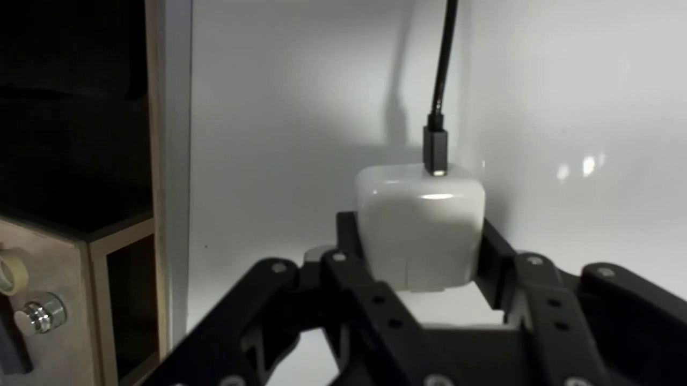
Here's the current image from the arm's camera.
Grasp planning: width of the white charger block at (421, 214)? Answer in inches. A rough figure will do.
I'd put it at 2 in.
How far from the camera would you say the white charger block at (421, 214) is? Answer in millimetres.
The white charger block at (421, 214) sits about 145 mm away.
